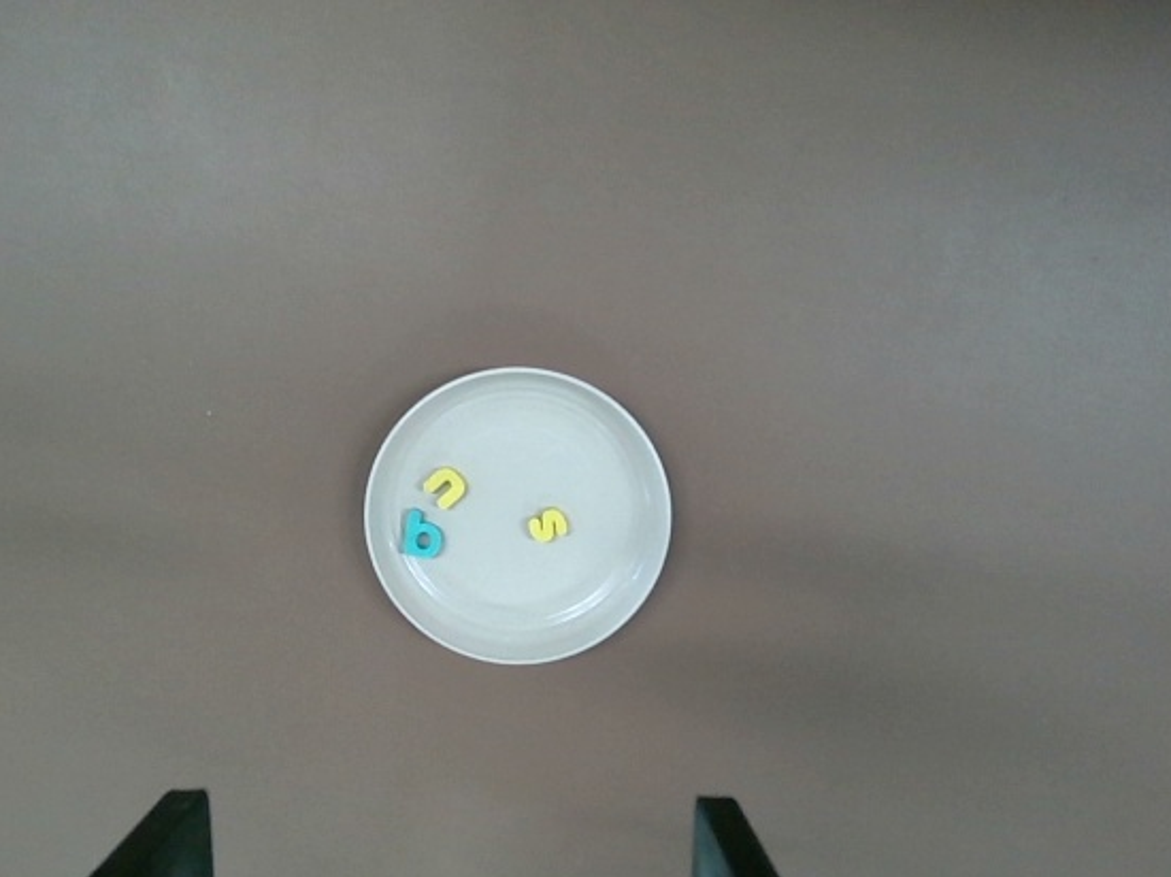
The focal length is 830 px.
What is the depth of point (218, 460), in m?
0.556
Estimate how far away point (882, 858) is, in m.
0.609
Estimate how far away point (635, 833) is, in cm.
61.3
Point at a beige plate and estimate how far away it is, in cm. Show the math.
Pixel: (531, 607)
Opposite edges: (365, 517), (671, 517)
Span in pixels = 671 - 365 = 306 px
Physical span ≈ 20.0 cm
Depth = focal length * physical span / span in pixels = 830 * 20.0 / 306 = 54.2 cm
